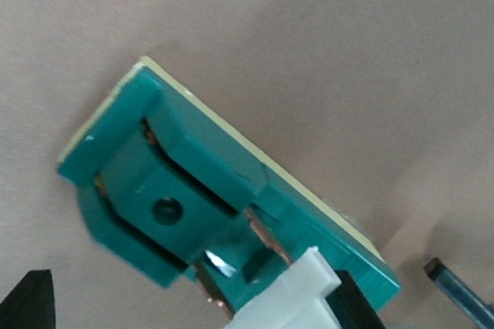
### is the gripper right of the handle at x=294, y=327
1) Yes
2) No
2) No

### Estimate depth: the handle at x=294, y=327.
1) 25 cm
2) 13 cm
2) 13 cm

